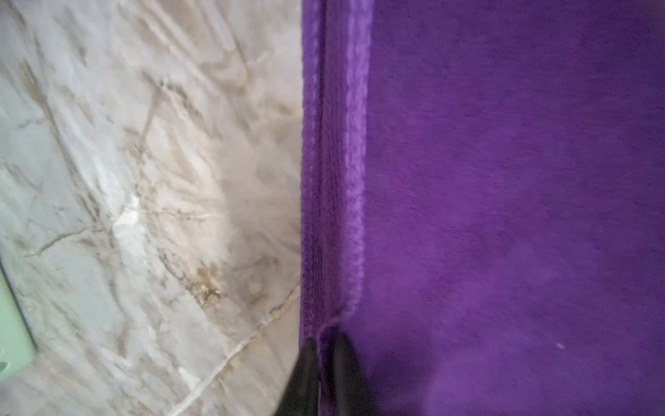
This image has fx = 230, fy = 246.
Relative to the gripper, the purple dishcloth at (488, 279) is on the right.
